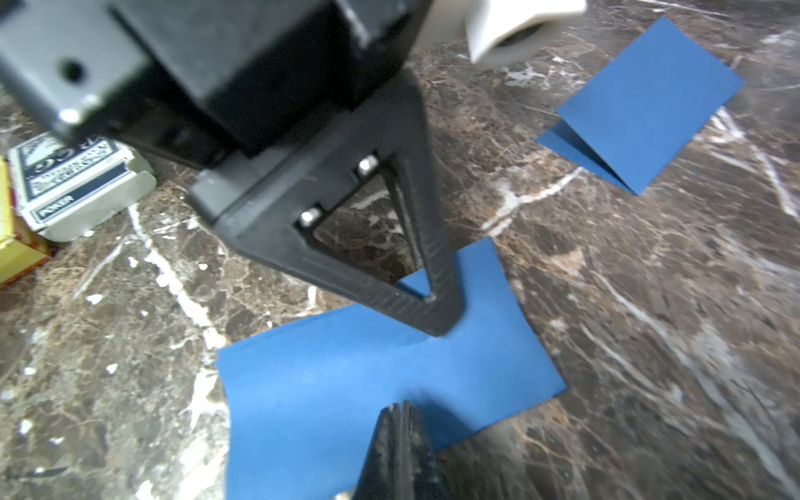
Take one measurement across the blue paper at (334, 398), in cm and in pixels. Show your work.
True size: about 12.0 cm
Opposite edges: (231, 442), (524, 318)
Apparent size = sqrt((524 - 231)^2 + (442 - 318)^2) = 318 px
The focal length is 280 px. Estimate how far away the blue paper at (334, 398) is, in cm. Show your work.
Depth = focal length * true size / apparent size = 280 * 12.0 / 318 = 10.6 cm
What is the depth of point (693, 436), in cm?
9.2
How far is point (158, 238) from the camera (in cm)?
16.5
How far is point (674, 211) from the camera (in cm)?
13.6
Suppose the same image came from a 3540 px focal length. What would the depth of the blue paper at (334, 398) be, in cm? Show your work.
Depth = focal length * true size / apparent size = 3540 * 12.0 / 318 = 133.6 cm
